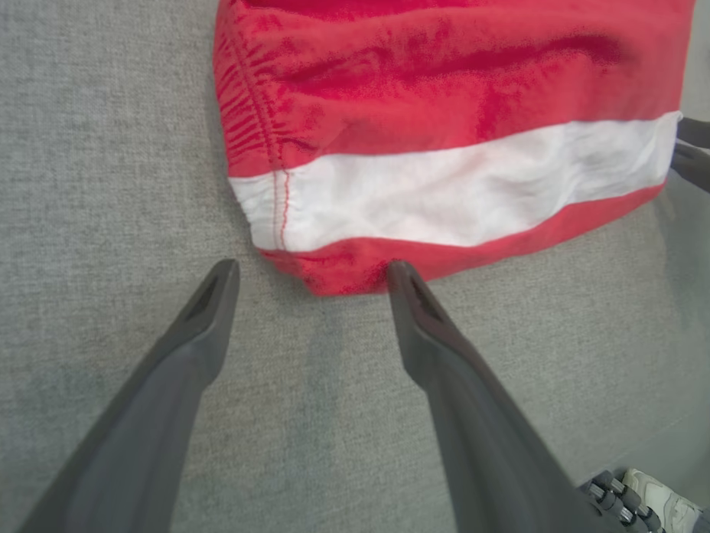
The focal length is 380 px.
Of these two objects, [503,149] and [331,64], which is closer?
[331,64]

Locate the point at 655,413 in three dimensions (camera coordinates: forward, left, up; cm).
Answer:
(22.3, -16.4, -8.0)

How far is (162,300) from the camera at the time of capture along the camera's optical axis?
10.1 cm

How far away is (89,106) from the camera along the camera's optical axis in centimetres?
9.7

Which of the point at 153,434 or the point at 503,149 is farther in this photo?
the point at 503,149

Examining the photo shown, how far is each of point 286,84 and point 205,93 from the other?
0.112 ft

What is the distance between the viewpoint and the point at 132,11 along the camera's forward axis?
107mm

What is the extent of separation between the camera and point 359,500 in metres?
0.129

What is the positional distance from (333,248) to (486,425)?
0.192 feet

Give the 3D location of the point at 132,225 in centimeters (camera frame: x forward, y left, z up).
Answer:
(9.9, 6.3, 1.2)

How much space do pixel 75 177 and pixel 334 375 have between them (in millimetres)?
100

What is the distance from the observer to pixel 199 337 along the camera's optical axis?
7.7 centimetres

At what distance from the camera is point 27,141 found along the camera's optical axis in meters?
0.088

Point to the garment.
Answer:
[424, 141]

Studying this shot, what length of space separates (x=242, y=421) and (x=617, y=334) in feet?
0.633

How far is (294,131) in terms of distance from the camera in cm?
9.9

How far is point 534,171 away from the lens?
0.438 feet

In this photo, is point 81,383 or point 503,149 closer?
point 81,383
